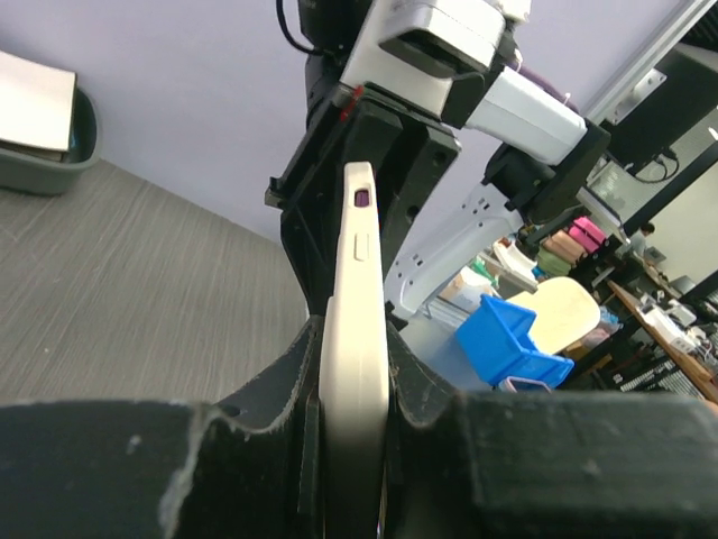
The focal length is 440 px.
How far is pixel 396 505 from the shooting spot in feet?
0.22

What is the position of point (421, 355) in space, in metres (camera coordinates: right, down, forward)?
(0.114, 0.155, 0.819)

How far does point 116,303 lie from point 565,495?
1.839 ft

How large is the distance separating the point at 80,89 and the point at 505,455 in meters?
0.83

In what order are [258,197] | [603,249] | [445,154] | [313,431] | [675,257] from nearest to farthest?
[313,431] → [445,154] → [258,197] → [603,249] → [675,257]

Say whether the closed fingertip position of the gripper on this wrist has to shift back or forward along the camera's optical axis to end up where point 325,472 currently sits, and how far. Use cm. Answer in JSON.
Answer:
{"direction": "back", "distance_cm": 7.1}

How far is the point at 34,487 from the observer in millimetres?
30

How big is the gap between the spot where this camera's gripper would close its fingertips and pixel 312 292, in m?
0.10

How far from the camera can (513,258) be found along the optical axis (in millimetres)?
1487

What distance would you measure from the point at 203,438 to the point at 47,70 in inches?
31.78

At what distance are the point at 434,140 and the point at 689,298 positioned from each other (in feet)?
14.46

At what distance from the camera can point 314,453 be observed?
2.66 inches

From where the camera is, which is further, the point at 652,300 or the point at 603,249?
the point at 603,249

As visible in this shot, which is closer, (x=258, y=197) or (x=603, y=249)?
(x=258, y=197)

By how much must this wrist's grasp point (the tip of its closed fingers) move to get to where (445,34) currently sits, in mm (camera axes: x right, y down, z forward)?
(39, -116, 30)

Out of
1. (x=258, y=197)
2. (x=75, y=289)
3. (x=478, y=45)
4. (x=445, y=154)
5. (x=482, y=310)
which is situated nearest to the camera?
(x=478, y=45)

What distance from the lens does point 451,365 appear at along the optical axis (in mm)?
854

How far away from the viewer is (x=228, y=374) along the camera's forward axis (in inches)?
20.74

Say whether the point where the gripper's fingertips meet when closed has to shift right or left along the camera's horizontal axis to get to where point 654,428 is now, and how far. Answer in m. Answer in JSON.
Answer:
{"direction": "right", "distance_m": 0.026}

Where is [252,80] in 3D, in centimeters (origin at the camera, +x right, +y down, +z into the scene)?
(-17.0, -30.4, 69.5)

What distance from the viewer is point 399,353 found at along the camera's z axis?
107mm

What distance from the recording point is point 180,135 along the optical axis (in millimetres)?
732

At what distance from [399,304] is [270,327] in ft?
0.66

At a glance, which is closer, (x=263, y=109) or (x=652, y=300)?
(x=263, y=109)

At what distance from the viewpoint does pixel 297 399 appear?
0.259 feet

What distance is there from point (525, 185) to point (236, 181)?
505 millimetres

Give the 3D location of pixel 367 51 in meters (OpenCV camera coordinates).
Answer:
(0.004, -0.107, 0.212)
